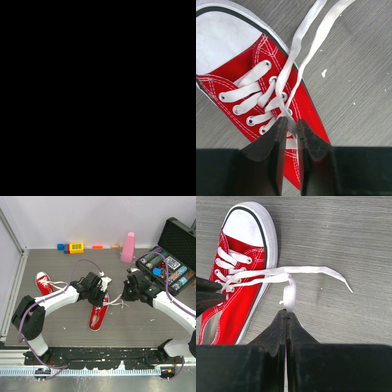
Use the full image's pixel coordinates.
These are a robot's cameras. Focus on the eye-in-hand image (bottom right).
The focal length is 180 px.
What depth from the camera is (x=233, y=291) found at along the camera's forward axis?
0.25 metres

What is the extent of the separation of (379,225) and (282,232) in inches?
5.07

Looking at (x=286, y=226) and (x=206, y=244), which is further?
(x=206, y=244)

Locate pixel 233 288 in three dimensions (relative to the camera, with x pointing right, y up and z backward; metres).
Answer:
(-0.086, 0.008, -0.247)

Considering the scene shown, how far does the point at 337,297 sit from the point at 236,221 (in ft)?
0.56

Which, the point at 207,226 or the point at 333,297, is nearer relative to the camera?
the point at 333,297

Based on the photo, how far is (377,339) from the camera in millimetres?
255

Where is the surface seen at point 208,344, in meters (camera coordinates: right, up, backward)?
(-0.135, -0.079, -0.274)

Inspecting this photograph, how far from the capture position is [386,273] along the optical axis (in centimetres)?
23.2

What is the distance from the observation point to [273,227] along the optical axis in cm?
23.9

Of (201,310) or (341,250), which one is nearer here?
(201,310)

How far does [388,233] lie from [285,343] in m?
0.21

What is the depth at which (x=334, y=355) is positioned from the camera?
3.3 cm

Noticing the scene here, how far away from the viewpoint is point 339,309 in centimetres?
26.1

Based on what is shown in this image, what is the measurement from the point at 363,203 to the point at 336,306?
13.9cm

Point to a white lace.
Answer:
(295, 270)

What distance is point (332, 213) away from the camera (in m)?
0.23

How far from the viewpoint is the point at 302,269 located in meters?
0.26
